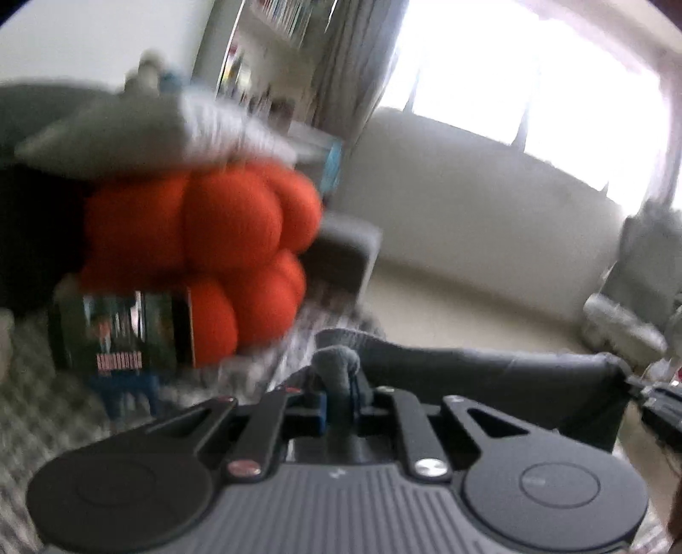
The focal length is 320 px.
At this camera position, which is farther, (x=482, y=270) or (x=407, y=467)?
(x=482, y=270)

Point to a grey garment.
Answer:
(490, 375)

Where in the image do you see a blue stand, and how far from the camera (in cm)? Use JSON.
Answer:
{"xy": [126, 386], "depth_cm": 26.3}

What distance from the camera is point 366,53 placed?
1.50 meters

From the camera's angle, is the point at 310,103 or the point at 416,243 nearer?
the point at 310,103

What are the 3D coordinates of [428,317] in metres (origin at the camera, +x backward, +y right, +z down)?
(-1.650, 0.490, 0.091)

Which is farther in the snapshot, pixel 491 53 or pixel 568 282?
pixel 568 282

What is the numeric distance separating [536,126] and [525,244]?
0.84 metres

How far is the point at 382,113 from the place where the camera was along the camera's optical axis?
1787mm

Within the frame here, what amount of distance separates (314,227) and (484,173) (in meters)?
1.82

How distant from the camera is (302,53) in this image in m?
1.43

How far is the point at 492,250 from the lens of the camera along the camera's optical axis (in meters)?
1.97

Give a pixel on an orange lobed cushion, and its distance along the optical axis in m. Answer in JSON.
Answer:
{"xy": [205, 252], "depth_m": 0.336}

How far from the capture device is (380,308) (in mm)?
1623

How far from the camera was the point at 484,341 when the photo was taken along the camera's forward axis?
5.074ft

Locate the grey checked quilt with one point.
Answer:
(39, 405)

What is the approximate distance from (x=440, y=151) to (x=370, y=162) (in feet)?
1.53

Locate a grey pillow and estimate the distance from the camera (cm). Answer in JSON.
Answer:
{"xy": [141, 128], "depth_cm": 24.6}

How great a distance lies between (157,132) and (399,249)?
1.97 m

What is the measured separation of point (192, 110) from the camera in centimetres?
26.1

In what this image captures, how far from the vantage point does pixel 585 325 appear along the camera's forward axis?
1873mm

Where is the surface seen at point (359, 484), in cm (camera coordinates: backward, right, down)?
(-5.7, 0.5, 3.7)
